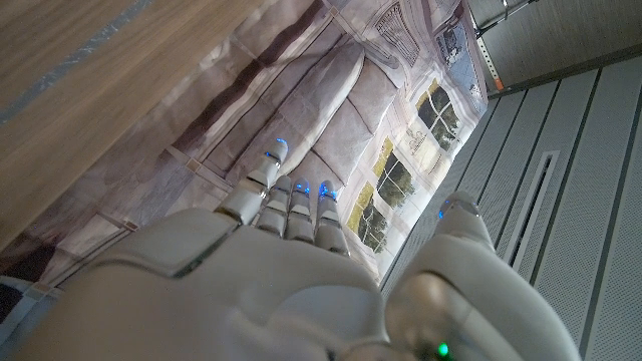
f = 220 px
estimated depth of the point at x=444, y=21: 865 mm
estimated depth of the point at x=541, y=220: 1211 mm
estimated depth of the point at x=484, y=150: 1740 mm
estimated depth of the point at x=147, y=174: 475 mm
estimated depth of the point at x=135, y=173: 469 mm
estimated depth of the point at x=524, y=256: 1172 mm
